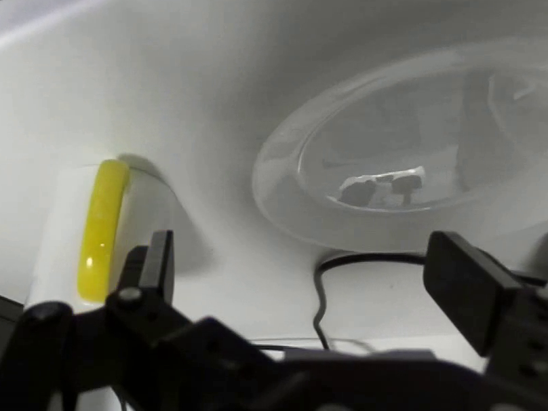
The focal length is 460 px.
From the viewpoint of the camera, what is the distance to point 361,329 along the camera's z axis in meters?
0.593

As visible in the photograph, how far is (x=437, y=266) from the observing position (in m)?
0.161

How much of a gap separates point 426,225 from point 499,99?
115 millimetres

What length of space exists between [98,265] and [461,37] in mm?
187

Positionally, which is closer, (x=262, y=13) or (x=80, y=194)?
(x=262, y=13)

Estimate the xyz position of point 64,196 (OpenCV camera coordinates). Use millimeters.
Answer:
(-127, -5, 268)

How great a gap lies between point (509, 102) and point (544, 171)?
0.218ft

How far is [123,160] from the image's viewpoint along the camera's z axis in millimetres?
266

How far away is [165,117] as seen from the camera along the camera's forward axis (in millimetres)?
234

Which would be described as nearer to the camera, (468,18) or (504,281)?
(504,281)

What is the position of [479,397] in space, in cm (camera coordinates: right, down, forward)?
(3.2, 3.1, 8.1)

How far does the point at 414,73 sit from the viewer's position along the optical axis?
215 mm

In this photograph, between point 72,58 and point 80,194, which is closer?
point 72,58

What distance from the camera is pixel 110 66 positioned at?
0.663 feet

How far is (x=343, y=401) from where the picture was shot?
0.260 feet

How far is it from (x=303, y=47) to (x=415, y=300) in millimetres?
360

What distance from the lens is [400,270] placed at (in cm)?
42.8
